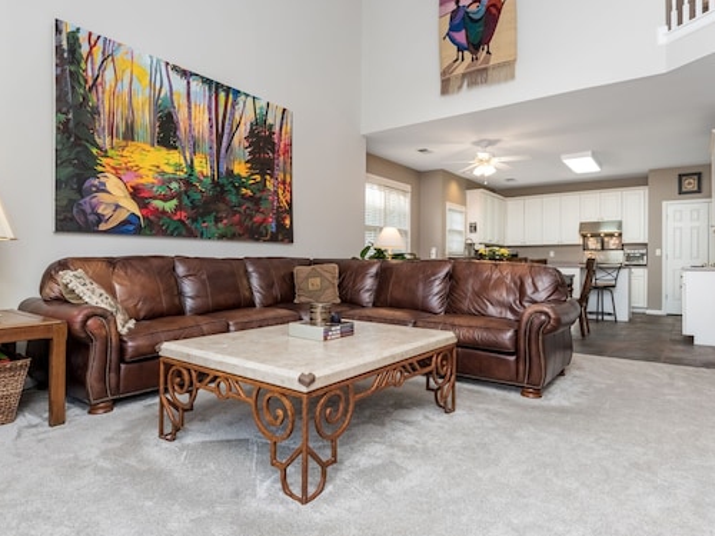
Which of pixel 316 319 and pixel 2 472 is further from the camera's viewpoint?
pixel 316 319

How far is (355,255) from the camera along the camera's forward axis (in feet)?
20.0

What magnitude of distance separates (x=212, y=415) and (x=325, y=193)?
11.6 feet

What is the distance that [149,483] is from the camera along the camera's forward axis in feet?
5.64

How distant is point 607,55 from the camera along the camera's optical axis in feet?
14.4

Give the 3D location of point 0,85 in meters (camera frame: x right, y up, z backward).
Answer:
(-2.29, 1.17, -2.87)

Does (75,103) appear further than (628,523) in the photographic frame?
Yes

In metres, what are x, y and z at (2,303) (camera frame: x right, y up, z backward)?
(-2.31, -0.23, -2.91)

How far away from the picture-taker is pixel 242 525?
1.47m

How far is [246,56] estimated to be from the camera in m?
4.57

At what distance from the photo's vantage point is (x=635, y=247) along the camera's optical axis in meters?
8.70

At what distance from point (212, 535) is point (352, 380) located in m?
0.73

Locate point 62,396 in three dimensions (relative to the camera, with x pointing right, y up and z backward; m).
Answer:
(-1.54, -0.67, -2.34)

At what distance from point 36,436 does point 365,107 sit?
5.11 metres

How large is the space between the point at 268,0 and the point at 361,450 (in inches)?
183

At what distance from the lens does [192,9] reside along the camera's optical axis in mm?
4043

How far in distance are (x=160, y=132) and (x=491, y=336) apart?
3004 millimetres

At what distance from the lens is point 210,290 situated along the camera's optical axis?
366cm

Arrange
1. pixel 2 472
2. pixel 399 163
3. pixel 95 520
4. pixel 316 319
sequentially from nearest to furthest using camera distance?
pixel 95 520 → pixel 2 472 → pixel 316 319 → pixel 399 163

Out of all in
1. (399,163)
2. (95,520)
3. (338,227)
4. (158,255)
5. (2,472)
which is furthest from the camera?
(399,163)

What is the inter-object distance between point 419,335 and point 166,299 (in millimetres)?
1926

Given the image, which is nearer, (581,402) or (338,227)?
(581,402)

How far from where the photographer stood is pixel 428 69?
549 cm
